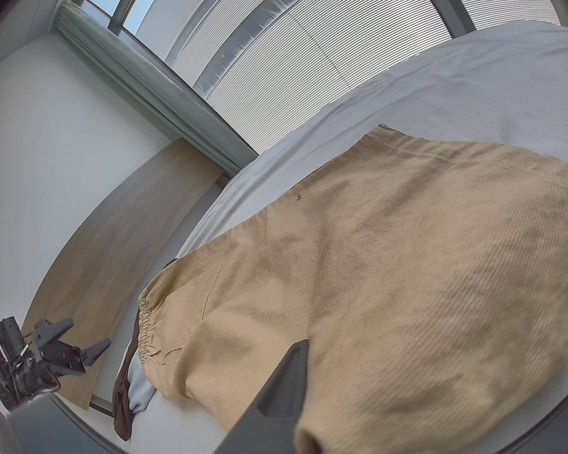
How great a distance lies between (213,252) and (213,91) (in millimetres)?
1225

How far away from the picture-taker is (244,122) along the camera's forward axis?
113.7 cm

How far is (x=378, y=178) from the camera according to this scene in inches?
5.24

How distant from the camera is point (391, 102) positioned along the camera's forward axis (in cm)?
26.9

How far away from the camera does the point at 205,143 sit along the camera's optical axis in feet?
3.83

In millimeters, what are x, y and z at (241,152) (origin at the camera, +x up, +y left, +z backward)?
(473, 278, -1195)

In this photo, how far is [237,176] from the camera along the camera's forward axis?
1185 millimetres

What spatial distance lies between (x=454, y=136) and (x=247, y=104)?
47.09 inches

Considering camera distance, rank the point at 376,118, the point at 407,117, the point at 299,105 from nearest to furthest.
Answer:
the point at 407,117
the point at 376,118
the point at 299,105

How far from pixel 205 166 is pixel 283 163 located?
95.6 cm

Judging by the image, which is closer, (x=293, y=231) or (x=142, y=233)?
(x=293, y=231)

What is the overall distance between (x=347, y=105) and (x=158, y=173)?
1.04m

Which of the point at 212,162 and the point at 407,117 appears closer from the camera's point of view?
the point at 407,117

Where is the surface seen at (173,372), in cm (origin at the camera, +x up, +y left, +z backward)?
(-11.9, 9.9, -12.6)

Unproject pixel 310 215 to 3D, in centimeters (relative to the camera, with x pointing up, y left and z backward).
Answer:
(1.0, -2.3, -16.9)

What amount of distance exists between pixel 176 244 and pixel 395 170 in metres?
1.05

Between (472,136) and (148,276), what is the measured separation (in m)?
1.09

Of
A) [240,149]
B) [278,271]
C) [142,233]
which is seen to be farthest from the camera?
[240,149]

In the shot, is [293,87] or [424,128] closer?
[424,128]

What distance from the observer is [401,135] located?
0.15m

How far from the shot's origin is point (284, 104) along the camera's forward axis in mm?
1000

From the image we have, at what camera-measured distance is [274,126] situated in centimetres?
110.4

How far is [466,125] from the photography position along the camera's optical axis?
11.5 cm
